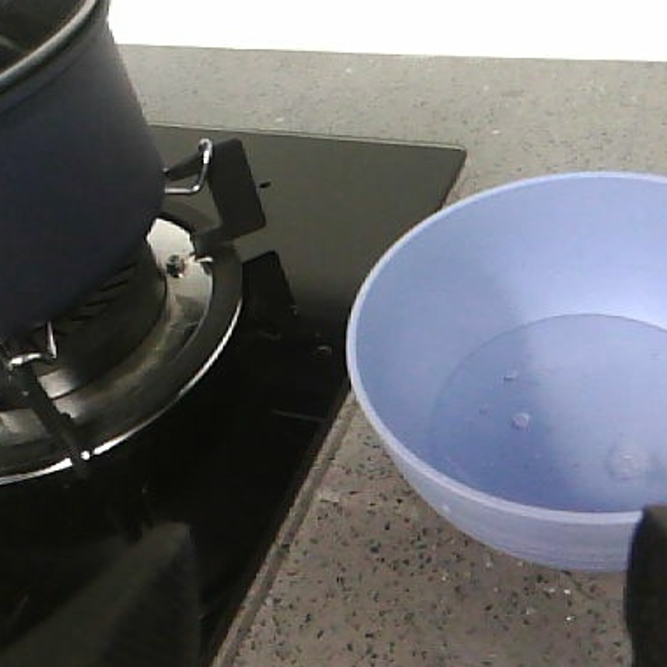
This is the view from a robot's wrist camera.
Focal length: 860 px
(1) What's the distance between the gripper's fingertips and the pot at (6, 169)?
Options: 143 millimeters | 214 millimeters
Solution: 214 millimeters
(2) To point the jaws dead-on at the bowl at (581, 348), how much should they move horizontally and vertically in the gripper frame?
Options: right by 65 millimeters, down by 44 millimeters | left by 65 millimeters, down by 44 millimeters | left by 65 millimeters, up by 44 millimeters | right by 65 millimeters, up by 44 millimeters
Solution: right by 65 millimeters, down by 44 millimeters
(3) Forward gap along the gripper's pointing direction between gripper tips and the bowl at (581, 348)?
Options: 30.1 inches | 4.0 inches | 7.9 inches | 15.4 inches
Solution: 7.9 inches
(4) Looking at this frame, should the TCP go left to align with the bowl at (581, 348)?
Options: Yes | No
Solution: No
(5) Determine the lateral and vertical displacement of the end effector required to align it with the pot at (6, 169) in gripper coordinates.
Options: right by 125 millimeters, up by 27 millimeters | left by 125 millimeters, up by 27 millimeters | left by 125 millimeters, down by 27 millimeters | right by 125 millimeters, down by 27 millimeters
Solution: left by 125 millimeters, up by 27 millimeters
